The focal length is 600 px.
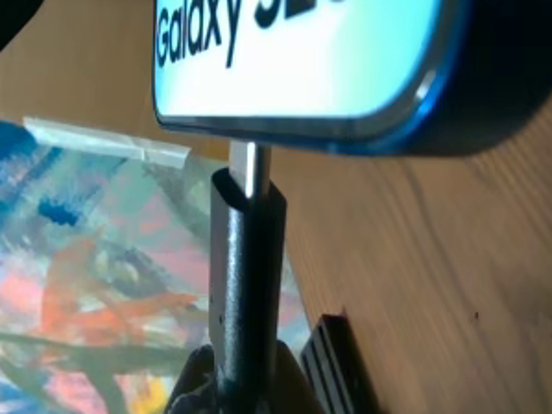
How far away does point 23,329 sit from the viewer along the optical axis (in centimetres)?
101.0

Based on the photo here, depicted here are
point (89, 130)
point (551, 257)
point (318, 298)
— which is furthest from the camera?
point (89, 130)

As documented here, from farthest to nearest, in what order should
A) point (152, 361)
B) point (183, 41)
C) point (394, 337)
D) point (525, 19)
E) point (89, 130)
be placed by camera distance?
point (152, 361), point (89, 130), point (394, 337), point (183, 41), point (525, 19)

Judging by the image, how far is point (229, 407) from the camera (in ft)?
0.254

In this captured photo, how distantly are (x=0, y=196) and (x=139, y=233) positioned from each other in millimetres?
213

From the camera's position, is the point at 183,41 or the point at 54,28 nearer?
the point at 183,41

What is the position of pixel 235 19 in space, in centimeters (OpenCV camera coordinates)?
(-0.4, -1.8, 5.8)

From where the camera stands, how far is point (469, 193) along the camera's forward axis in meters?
0.421

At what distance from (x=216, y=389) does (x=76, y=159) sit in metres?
0.802

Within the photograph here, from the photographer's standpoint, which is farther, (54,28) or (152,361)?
(152,361)

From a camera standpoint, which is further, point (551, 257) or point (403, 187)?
point (403, 187)

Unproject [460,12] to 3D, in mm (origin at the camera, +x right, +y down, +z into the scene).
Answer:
(9, -10, 31)

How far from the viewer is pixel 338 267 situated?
587 millimetres

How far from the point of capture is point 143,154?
836 millimetres

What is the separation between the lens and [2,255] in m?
0.906

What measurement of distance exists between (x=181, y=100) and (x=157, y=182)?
0.817m

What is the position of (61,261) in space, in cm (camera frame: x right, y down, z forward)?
(-34.2, 8.7, 93.4)

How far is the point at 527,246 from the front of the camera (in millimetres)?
366

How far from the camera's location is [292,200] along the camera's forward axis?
721 mm

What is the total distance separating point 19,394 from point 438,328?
939 millimetres

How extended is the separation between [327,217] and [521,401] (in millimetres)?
302

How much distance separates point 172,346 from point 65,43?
599 mm

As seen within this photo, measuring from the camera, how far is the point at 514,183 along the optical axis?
0.383 meters
